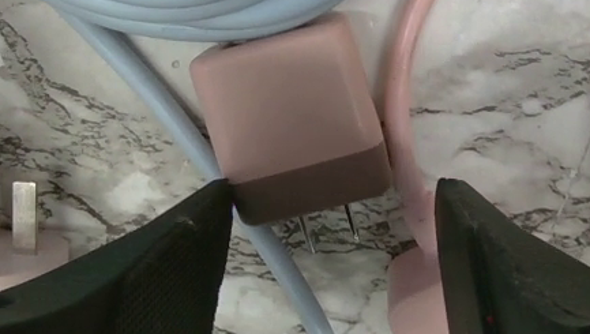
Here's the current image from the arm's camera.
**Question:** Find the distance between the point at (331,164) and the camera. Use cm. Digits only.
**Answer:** 14.5

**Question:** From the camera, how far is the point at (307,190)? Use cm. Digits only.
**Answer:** 14.9

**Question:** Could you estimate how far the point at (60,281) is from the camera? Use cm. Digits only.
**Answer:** 8.8

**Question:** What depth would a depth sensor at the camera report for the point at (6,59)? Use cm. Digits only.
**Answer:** 17.0

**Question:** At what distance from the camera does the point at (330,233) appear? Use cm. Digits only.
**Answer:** 18.3

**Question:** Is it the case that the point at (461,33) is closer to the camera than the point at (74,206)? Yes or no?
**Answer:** yes

